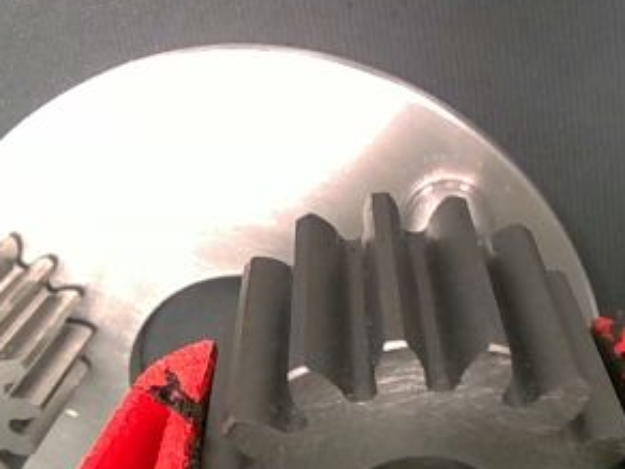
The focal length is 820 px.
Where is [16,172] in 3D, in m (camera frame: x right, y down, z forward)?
(-0.055, -0.012, 0.153)

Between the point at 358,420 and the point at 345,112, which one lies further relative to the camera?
the point at 345,112

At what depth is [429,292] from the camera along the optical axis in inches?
3.33

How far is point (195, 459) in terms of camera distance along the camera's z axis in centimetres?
8.0

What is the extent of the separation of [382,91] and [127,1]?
1.90 inches

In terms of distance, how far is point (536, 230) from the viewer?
0.148m

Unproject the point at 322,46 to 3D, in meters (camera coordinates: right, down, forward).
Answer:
(0.002, -0.033, 0.142)

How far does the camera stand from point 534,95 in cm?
14.1

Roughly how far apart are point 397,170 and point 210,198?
0.034 m

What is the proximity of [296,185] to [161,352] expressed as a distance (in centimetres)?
5.1

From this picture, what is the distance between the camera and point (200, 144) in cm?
14.6

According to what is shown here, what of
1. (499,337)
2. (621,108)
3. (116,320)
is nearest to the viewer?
(499,337)

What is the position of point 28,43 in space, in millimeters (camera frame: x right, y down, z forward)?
(-52, -35, 149)

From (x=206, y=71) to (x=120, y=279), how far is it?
0.146 ft

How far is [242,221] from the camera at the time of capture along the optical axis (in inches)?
5.94

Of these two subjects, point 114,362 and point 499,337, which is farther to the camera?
point 114,362

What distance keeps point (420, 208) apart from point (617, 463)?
72 mm

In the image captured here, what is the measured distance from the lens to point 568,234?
0.152 metres

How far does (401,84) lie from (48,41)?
0.214 ft

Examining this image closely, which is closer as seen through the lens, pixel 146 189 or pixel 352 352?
pixel 352 352

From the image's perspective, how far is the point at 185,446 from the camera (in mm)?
78

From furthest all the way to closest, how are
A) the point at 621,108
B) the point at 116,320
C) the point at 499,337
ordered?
the point at 116,320, the point at 621,108, the point at 499,337

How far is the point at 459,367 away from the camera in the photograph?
7.5cm
